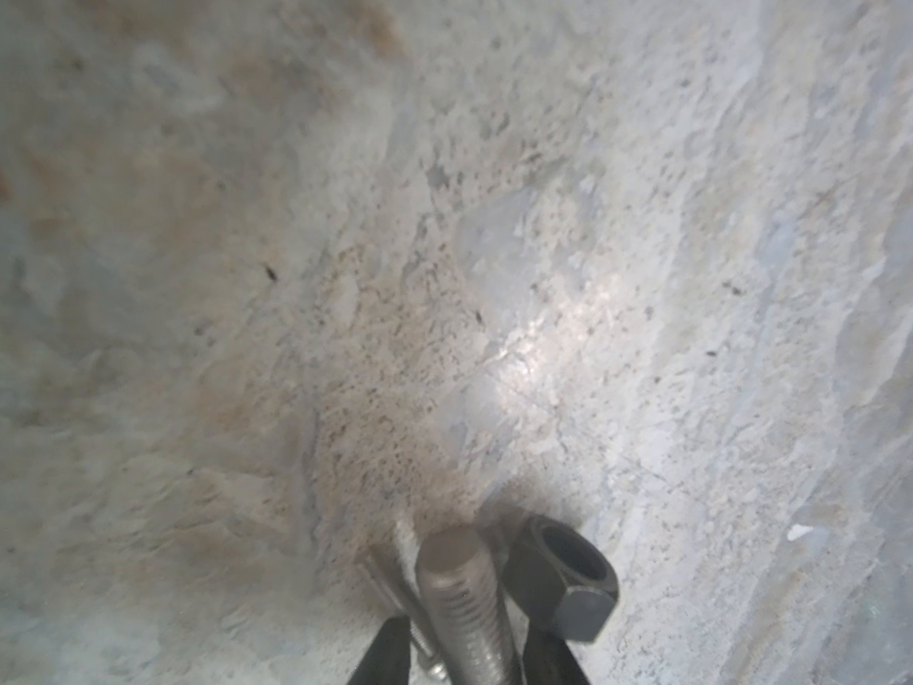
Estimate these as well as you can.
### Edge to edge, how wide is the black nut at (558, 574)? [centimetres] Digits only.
2.1

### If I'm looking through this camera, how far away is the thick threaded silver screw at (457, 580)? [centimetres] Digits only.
8.0

